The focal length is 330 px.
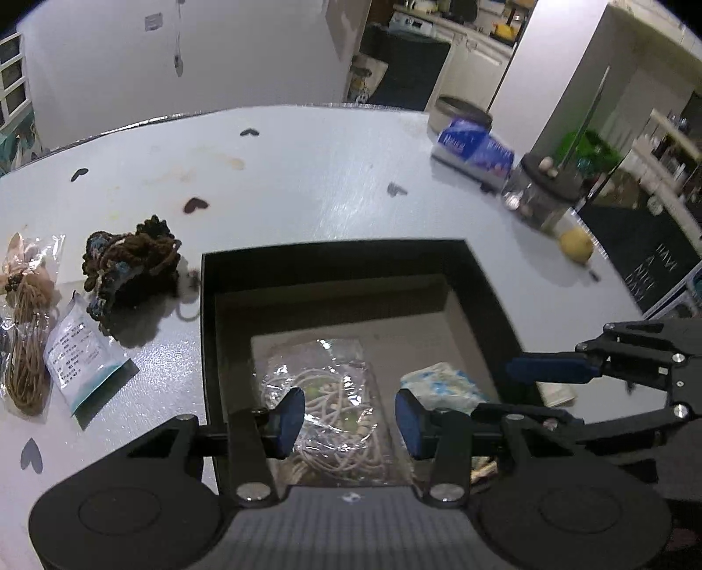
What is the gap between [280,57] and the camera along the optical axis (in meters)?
0.802

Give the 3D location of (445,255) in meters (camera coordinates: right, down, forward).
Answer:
(0.077, -0.053, 0.255)

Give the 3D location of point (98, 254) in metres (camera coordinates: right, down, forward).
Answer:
(-0.208, -0.054, 0.207)

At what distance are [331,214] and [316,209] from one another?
0.056 feet

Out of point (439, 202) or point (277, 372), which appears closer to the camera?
point (277, 372)

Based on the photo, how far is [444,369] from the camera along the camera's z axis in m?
0.220

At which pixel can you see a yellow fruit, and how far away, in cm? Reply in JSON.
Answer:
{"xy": [576, 246], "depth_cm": 37.9}

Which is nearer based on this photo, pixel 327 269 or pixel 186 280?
pixel 327 269

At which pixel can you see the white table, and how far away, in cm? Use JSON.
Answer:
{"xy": [307, 184], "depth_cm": 35.5}

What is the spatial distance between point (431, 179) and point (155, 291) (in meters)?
0.368

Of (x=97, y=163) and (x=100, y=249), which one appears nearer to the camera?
(x=100, y=249)

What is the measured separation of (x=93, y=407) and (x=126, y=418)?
3.2 cm

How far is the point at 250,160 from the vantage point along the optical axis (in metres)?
0.363

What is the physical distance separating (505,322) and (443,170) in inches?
12.52

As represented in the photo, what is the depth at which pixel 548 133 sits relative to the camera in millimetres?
1291

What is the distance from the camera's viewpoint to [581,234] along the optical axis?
0.374m

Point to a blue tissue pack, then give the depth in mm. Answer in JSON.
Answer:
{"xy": [474, 149], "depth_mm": 409}

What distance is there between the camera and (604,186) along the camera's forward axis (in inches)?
44.63

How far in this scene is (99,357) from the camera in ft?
0.657

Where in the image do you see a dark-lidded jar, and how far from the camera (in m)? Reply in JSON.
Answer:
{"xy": [540, 193], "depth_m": 0.367}

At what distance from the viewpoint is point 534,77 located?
117.1 centimetres

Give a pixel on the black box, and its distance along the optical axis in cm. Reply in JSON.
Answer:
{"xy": [483, 281], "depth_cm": 22.9}
